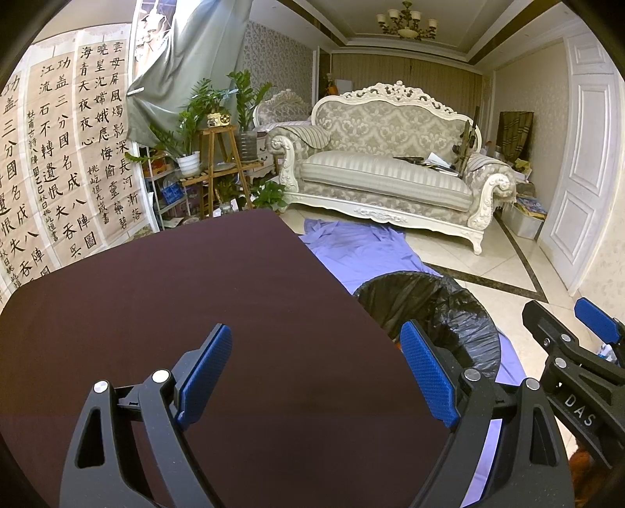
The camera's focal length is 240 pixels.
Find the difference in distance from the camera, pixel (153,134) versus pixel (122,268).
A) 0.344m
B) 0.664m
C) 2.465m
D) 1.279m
B)
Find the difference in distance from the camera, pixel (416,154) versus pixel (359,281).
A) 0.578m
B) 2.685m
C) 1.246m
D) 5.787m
A)
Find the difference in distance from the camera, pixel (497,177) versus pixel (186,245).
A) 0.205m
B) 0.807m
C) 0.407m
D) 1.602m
B)
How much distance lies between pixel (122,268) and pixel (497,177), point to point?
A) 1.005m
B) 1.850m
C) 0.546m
B)
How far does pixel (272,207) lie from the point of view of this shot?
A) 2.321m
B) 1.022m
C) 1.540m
C)
